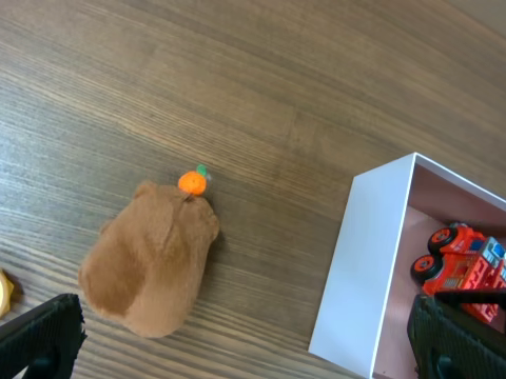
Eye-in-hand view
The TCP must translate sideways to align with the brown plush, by sixty-nine millimetres left.
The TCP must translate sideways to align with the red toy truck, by two hundred twenty millimetres right.
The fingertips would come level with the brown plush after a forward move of one hundred two millimetres.
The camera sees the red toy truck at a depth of three hundred thirty-eight millimetres.
